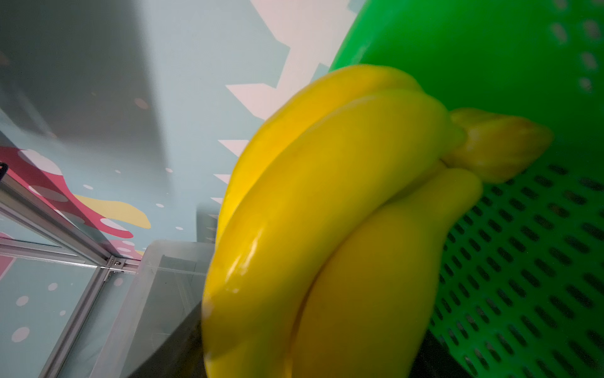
1. Straight-line distance, the point at (197, 155) to the point at (142, 25), in meters?
0.122 m
2. From the camera, how far is the point at (114, 157), in meters?
0.256 m
3. For this image, determine the depth of the point at (63, 20). I need it in meters.
0.141 m
4. How far is the point at (237, 65) from me, looking through this camera, in meters?
0.157 m
